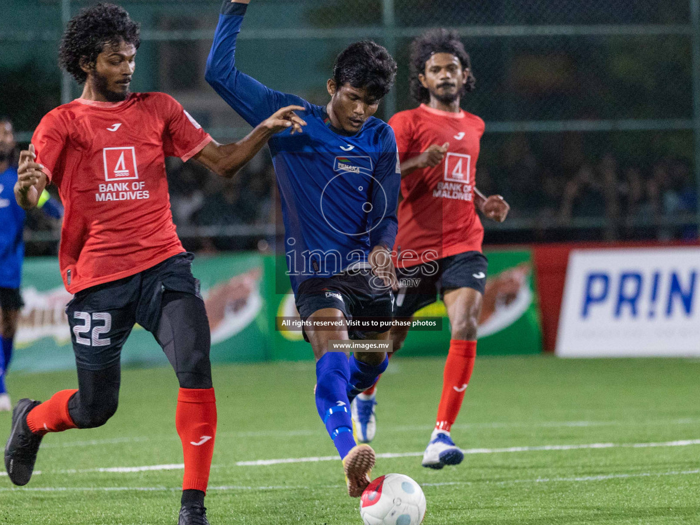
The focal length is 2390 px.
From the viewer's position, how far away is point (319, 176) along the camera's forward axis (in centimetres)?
1136

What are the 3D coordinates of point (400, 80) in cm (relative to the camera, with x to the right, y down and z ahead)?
(75, -274, 3602)

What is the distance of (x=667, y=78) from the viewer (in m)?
41.0

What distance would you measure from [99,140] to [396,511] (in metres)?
2.14

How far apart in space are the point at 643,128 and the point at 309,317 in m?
21.1

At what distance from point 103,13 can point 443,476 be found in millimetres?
3657

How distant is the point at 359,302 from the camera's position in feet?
37.1

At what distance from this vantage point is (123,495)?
39.7 feet

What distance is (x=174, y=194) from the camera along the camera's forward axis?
31099mm

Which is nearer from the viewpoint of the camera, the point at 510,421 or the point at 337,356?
the point at 337,356

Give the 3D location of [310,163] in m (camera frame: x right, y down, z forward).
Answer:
(-0.19, -0.48, 11.41)

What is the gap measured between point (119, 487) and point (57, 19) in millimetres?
25814

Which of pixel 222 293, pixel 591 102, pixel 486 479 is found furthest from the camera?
pixel 591 102

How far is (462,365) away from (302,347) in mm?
14283

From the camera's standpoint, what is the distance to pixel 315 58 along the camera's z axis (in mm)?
48641

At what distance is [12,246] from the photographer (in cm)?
2060

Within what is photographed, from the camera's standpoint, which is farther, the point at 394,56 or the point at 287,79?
the point at 287,79

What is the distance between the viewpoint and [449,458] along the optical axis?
12440 mm

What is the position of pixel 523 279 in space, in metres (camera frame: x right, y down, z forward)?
(2.10, 0.20, 28.98)

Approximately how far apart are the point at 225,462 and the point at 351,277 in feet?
11.5

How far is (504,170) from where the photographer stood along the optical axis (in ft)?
109

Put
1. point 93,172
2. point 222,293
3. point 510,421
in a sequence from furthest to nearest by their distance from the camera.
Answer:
point 222,293 → point 510,421 → point 93,172

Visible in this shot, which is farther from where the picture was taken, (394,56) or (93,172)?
(394,56)
